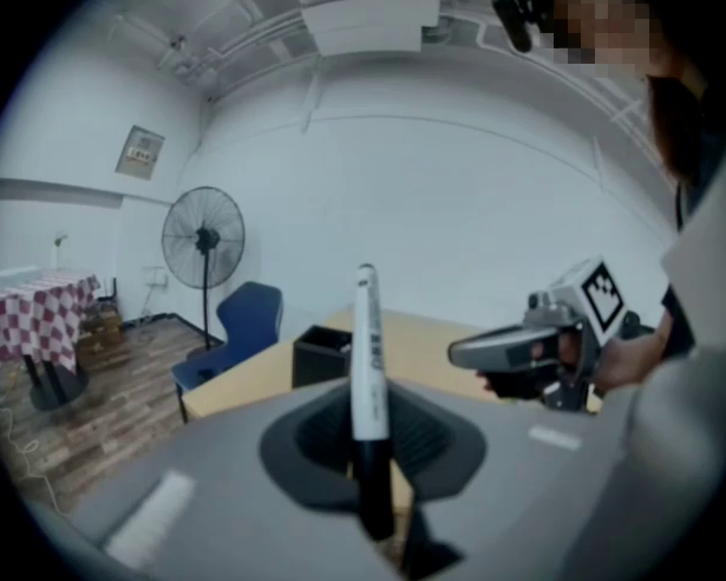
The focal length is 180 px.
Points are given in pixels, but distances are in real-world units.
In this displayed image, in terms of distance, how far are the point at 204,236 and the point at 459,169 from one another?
1.84m

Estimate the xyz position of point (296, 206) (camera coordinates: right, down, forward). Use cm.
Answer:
(-47.7, -60.8, 117.1)

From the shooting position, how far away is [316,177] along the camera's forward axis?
112.2 centimetres

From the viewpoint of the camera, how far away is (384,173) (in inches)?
40.40

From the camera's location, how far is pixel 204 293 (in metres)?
1.16

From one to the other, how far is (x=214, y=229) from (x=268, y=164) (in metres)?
0.69

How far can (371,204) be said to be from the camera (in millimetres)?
1062

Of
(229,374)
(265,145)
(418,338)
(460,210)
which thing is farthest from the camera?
(265,145)

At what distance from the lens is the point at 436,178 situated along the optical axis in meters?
0.96

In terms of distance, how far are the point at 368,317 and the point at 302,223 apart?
1241mm

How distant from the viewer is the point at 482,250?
0.93m

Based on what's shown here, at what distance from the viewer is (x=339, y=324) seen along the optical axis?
0.70 metres

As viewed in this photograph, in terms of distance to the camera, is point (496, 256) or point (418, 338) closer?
point (418, 338)

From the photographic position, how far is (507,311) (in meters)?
0.90

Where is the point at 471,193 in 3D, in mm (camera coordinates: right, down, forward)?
(673, -608, 921)

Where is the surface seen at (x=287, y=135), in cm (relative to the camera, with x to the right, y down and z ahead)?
(-63.6, -129.5, 114.2)

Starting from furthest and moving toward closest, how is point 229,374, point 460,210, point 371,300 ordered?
point 460,210 → point 229,374 → point 371,300

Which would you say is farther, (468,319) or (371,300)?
(468,319)

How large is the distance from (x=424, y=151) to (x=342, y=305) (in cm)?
115.7

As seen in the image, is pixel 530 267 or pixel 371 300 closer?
pixel 371 300

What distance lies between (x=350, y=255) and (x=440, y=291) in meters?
0.60

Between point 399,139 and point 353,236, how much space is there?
756 mm

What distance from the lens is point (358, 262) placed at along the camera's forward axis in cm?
110.7
